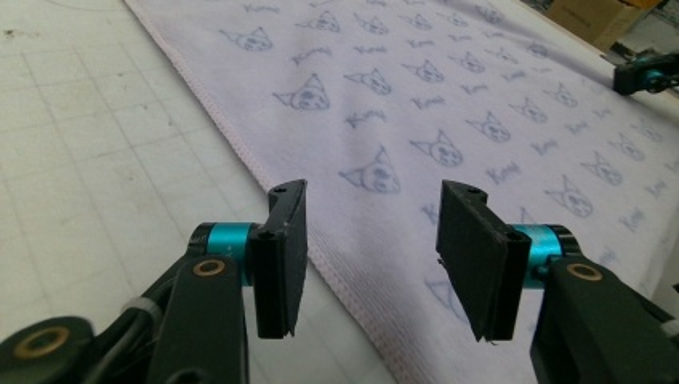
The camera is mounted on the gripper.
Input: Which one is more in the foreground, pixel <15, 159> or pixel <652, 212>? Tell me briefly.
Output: Closer: pixel <15, 159>
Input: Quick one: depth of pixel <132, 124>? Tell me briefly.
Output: 147 millimetres, roughly.
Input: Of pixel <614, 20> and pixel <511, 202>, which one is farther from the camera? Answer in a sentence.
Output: Pixel <614, 20> is further away.
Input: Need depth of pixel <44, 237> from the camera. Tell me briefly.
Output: Depth: 109 millimetres.
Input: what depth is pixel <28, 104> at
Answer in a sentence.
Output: I'd estimate 139 millimetres.
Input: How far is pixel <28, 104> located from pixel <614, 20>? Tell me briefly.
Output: Close to 2856 millimetres.
